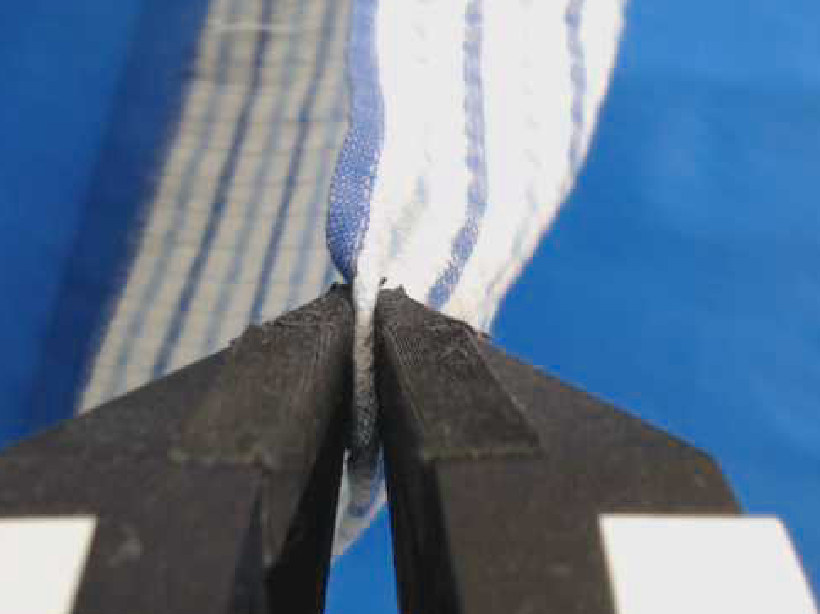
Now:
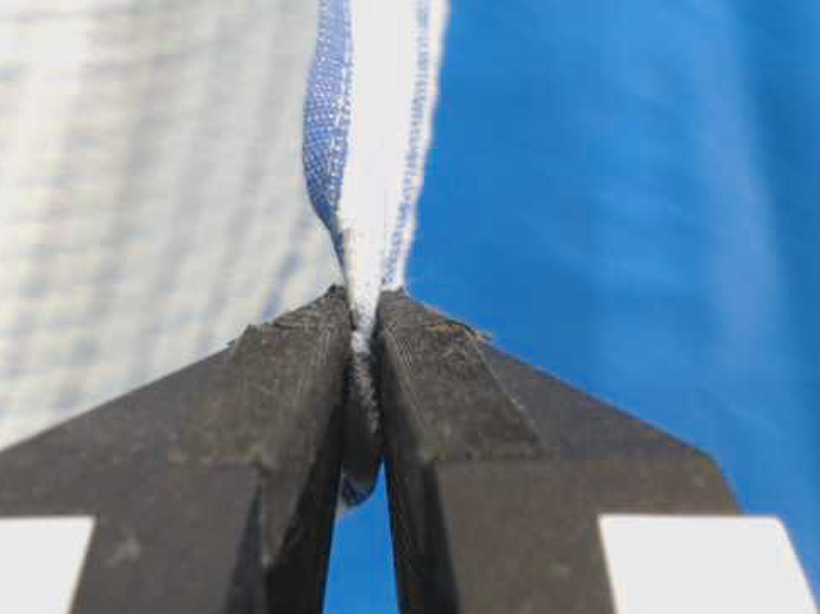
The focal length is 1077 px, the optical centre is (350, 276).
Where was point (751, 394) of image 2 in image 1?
out of view
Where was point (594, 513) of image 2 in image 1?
on the gripper
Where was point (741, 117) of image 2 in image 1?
out of view
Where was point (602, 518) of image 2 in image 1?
on the gripper
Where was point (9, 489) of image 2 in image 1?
on the gripper
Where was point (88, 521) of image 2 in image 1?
on the gripper
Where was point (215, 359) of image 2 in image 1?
on the gripper
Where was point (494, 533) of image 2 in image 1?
on the gripper
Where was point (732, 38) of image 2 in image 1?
out of view
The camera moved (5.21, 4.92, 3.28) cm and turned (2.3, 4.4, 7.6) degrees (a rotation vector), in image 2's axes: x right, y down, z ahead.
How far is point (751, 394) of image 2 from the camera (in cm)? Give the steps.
Same point in image 1: out of view, so can't triangulate
Depth ~ 26.5 cm
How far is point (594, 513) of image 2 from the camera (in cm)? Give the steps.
Same point in image 1: it moves with the camera, so can't triangulate
Depth ~ 8.1 cm
